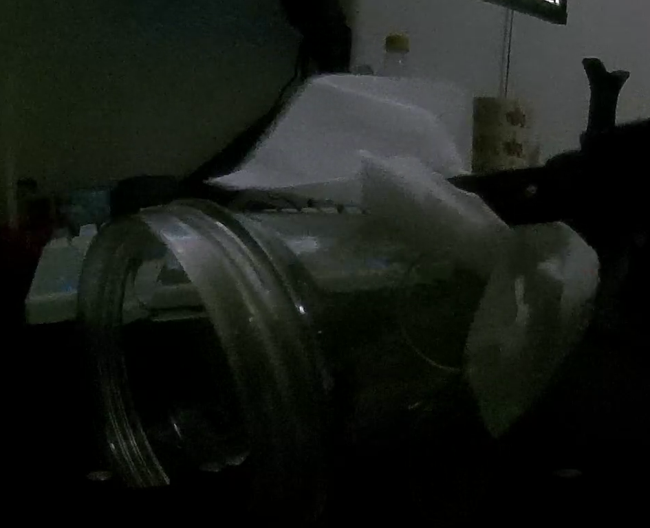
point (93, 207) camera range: 18 inches.
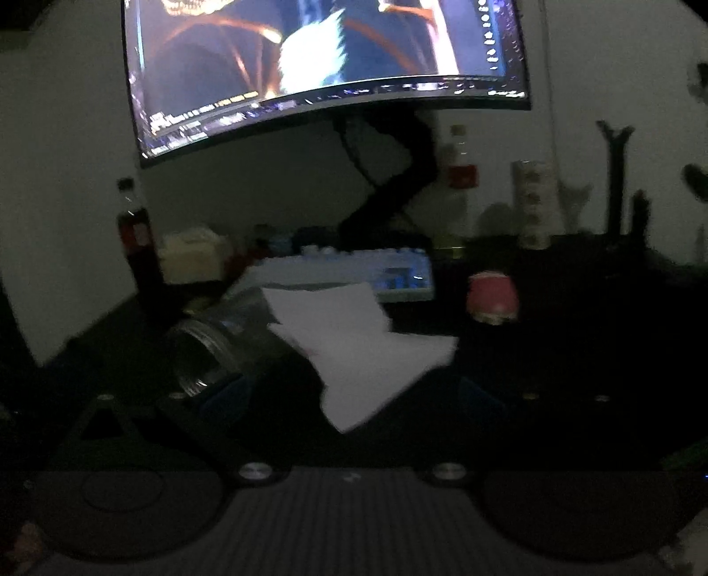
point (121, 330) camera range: 18 inches.
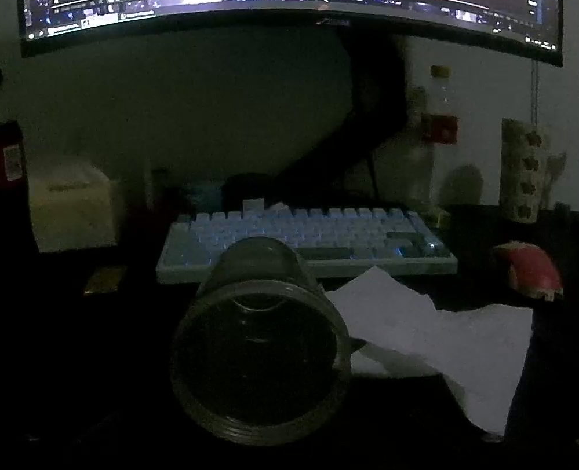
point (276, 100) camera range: 26 inches.
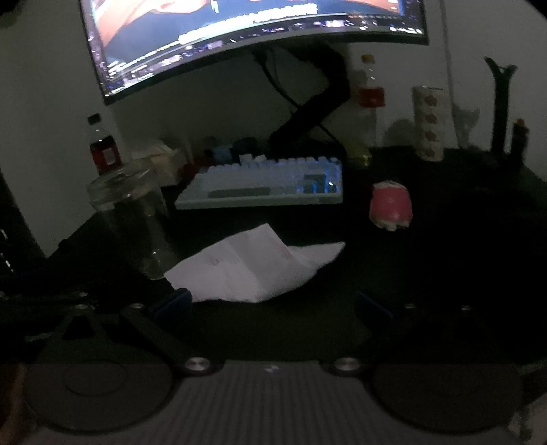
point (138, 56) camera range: 13 inches.
